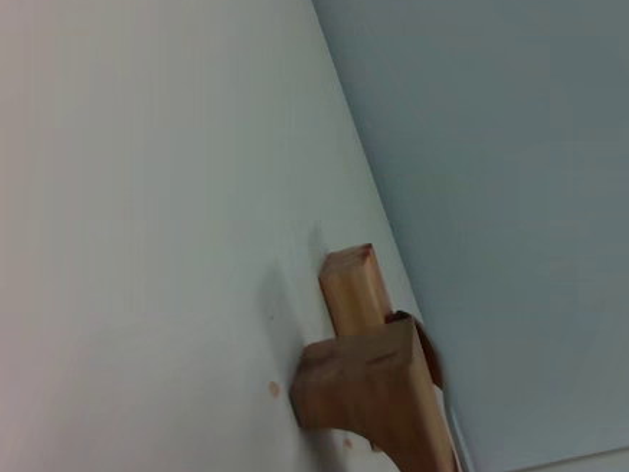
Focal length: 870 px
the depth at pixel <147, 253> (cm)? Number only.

13.9

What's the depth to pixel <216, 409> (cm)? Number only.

15.0

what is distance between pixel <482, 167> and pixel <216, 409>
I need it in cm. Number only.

36.6

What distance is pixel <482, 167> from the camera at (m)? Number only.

0.492

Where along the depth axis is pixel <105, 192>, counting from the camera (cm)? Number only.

13.0

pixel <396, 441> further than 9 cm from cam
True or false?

True

